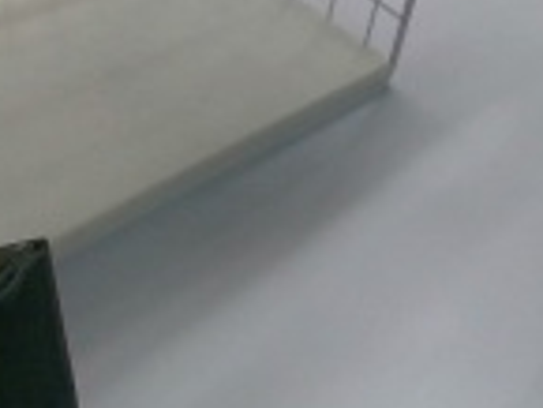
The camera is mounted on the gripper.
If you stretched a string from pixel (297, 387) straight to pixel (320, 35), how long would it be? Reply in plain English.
distance from pixel (297, 387) to pixel (320, 35) is roughly 204 millimeters
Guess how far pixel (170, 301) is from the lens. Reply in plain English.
The image puts pixel (170, 301) at a depth of 304 millimeters.
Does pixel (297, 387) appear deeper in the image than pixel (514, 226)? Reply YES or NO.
NO
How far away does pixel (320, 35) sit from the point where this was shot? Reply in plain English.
The image puts pixel (320, 35) at a depth of 422 millimeters.
